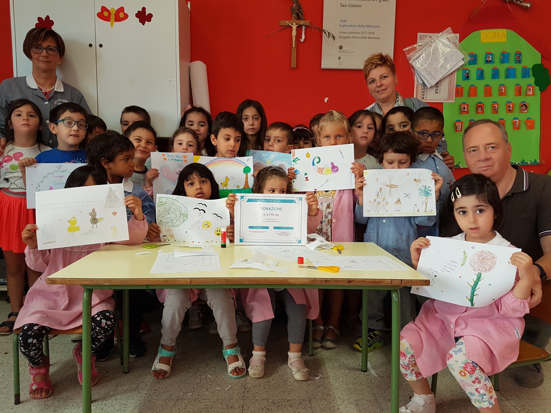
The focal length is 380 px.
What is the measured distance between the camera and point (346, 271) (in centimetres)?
156

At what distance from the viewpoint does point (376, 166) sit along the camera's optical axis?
2.53 metres

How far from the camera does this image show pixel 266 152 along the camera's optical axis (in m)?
2.56

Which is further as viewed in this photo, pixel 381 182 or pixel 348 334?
pixel 348 334

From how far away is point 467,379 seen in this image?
1.52m

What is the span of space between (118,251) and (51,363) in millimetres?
952

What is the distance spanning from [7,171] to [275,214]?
78.1 inches

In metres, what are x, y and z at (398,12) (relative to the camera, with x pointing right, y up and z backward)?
(1.24, 1.96, -3.82)

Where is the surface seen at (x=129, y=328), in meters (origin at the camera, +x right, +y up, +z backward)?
(-0.88, -0.74, -2.30)

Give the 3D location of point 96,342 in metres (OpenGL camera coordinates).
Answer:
(-0.88, -0.67, -1.86)

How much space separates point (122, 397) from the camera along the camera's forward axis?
73.5 inches

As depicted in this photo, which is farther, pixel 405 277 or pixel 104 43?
pixel 104 43

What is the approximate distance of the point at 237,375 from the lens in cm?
205

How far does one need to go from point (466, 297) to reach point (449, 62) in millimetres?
3112

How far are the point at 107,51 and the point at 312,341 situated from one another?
2871 millimetres

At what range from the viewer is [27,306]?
184 centimetres

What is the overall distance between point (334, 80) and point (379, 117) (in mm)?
1343

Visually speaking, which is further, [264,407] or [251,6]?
[251,6]

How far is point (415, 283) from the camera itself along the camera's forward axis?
1.46m

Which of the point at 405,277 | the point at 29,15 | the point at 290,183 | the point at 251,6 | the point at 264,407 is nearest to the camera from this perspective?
the point at 405,277

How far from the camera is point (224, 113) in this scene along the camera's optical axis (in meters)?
2.69

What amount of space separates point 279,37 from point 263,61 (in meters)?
0.28

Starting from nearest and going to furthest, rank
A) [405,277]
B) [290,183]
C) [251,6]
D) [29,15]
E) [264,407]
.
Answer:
[405,277], [264,407], [290,183], [29,15], [251,6]
